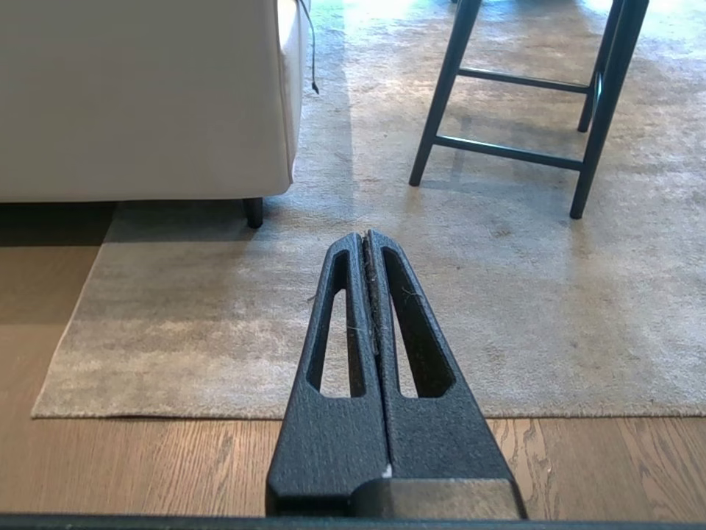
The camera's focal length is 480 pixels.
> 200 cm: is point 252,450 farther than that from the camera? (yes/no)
No
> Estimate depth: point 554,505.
About 0.706 m
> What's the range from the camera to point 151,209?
About 1.087 m
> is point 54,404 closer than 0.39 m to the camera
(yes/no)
No
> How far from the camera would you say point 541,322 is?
About 0.914 m
